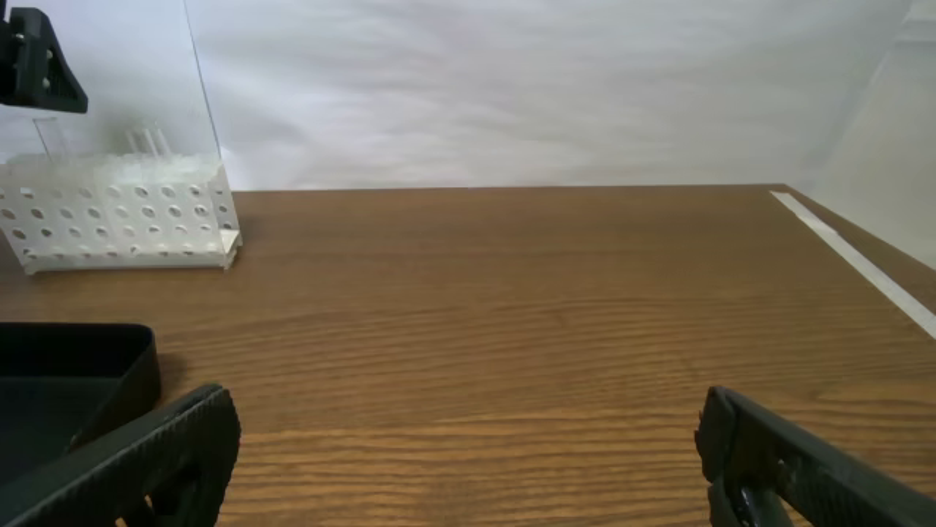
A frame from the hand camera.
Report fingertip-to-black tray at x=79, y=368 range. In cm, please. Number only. 35.0
